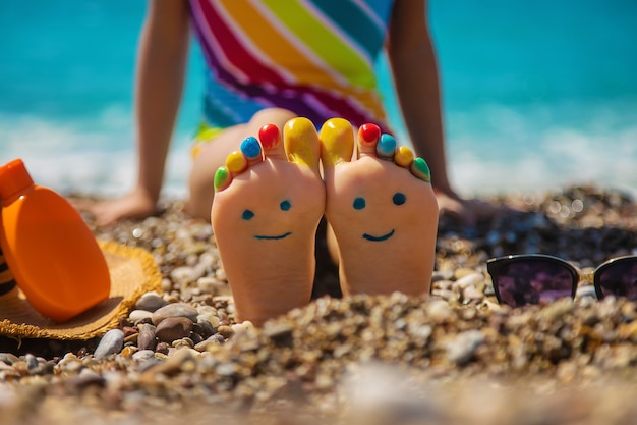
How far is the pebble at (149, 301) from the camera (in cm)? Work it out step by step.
Edge pixels: (136, 309), (160, 295)
Real size: about 2.2 cm
Apparent size = sqrt((160 - 136)^2 + (309 - 295)^2) = 28 px
Focal length: about 930 px
Distance = focal length * real size / apparent size = 930 * 2.2 / 28 = 73.1 cm
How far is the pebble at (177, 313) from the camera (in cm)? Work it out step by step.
Edge pixels: (152, 315), (198, 312)
Real size: about 3.5 cm
Apparent size = sqrt((198 - 152)^2 + (315 - 312)^2) = 46 px
Distance = focal length * real size / apparent size = 930 * 3.5 / 46 = 70.8 cm
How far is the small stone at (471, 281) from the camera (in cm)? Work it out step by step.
Edge pixels: (456, 285), (484, 275)
Real size: about 2.5 cm
Apparent size = sqrt((484 - 456)^2 + (285 - 275)^2) = 30 px
Distance = focal length * real size / apparent size = 930 * 2.5 / 30 = 77.5 cm
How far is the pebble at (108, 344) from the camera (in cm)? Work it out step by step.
Edge pixels: (115, 328), (100, 359)
Real size: about 2.4 cm
Apparent size = sqrt((115 - 100)^2 + (359 - 328)^2) = 34 px
Distance = focal length * real size / apparent size = 930 * 2.4 / 34 = 65.6 cm
